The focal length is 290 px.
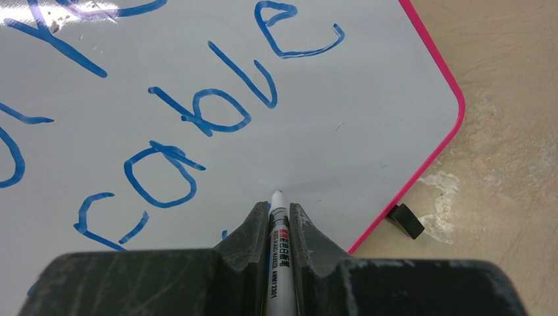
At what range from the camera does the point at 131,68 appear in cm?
13.9

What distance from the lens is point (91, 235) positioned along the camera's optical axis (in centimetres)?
15.7

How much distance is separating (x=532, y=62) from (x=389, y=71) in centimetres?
15.9

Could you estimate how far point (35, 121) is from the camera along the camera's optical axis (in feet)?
0.441

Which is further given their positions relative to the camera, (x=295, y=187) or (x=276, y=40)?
(x=295, y=187)

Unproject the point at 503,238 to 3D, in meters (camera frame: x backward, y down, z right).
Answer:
(-0.221, 0.060, 0.171)

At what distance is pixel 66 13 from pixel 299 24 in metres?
0.111

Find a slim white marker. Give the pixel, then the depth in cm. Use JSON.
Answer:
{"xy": [279, 251], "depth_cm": 10.0}

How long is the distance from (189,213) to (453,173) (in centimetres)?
21.3

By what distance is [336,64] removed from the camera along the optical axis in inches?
6.73

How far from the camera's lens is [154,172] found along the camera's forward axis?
0.156 metres

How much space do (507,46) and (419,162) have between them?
0.144 m

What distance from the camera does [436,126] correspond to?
0.212 meters

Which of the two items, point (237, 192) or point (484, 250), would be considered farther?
point (484, 250)

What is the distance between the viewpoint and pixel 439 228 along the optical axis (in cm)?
23.5

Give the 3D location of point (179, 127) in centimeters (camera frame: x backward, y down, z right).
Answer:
(-15.4, -1.9, -5.6)

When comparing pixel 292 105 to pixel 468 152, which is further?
pixel 468 152

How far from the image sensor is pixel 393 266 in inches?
1.34
